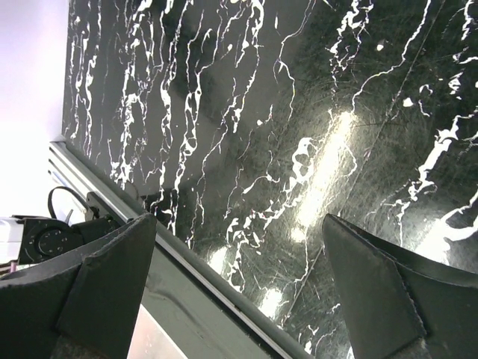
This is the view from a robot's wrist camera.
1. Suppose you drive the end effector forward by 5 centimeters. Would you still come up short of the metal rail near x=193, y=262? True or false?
true
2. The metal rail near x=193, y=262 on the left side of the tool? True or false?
true
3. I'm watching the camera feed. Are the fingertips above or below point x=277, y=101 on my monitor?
below
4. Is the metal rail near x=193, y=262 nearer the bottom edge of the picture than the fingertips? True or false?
true
